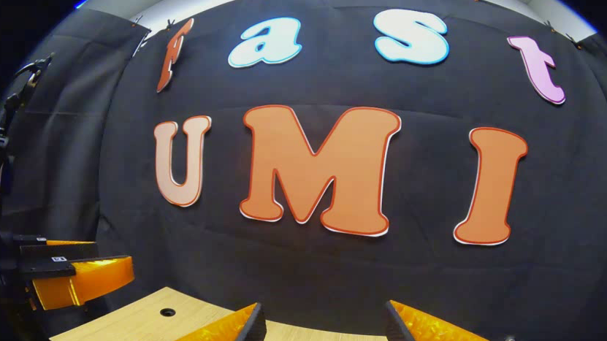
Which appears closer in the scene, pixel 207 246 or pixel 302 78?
pixel 302 78

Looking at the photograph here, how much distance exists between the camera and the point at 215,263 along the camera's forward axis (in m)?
0.62

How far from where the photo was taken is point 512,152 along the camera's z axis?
377 mm

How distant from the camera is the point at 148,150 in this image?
69.9cm

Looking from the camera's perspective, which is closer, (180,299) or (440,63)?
(440,63)

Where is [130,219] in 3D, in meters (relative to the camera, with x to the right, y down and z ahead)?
(-0.625, 0.165, 0.658)

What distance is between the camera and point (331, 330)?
0.53 metres

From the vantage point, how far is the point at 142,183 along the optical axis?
2.256 feet

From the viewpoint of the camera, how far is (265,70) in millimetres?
565

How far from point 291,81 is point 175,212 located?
21.83 inches

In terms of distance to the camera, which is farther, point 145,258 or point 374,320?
point 145,258

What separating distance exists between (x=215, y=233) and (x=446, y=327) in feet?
2.09

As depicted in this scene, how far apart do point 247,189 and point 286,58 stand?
39.7 centimetres

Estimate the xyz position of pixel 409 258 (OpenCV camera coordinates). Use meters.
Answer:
(0.241, 0.221, 0.457)

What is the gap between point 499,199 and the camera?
1.255ft

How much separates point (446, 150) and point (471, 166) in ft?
0.23

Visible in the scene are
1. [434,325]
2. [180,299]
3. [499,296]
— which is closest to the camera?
[434,325]

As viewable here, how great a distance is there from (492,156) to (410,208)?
23.9 centimetres

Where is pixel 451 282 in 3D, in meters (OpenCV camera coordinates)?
(0.358, 0.293, 0.424)

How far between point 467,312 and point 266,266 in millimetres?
588

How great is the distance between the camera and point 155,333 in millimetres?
395

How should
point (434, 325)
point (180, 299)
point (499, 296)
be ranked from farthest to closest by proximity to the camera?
point (180, 299)
point (499, 296)
point (434, 325)

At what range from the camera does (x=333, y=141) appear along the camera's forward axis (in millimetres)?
502
